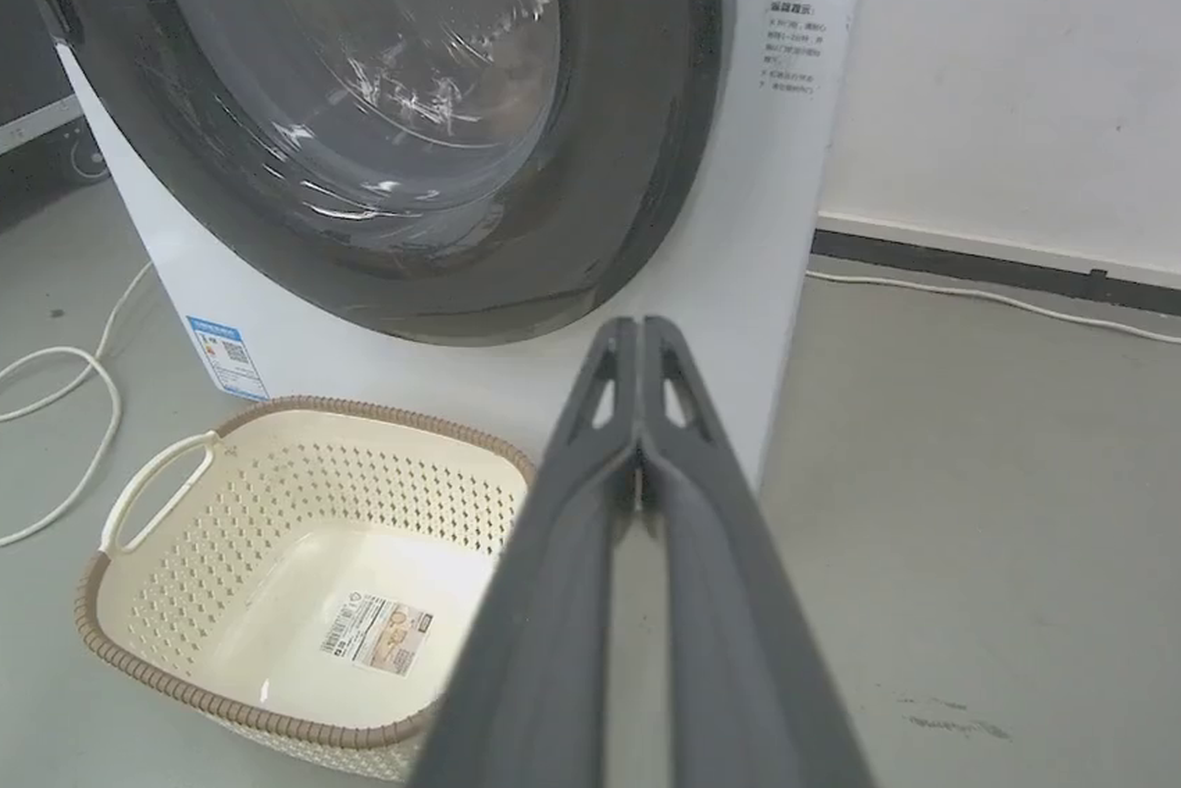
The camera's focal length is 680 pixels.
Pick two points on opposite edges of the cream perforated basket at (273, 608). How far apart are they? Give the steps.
Physical span ≈ 25.0 cm
Endpoints: (225, 724), (358, 404)
Span in the image = √((358 - 225)² + (724 - 404)²) = 347 px
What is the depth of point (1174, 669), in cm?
54.8
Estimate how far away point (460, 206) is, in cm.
46.8
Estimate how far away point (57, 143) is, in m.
1.182
